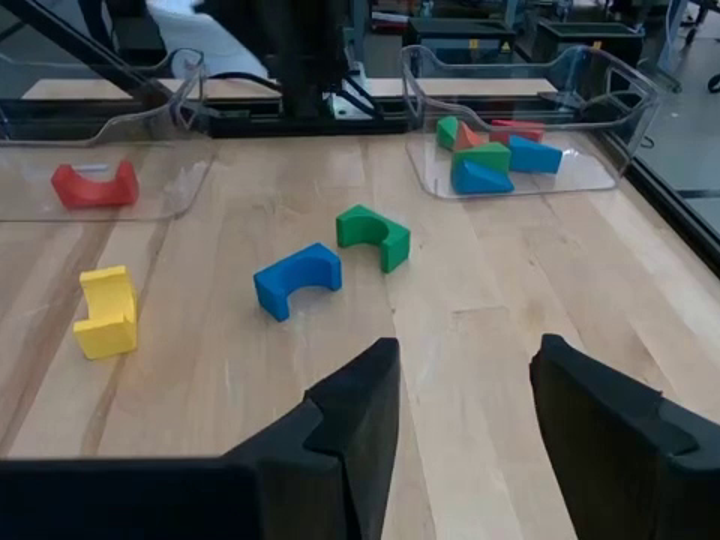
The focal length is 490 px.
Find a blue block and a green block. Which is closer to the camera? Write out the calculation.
Blue block: pixel (308, 269), depth ≈ 38.1 cm
Green block: pixel (365, 227), depth ≈ 42.9 cm
Comparison: 38.1 < 42.9
Closer: blue block
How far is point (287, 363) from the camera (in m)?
0.337
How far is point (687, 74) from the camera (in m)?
3.411
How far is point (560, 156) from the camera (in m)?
0.536
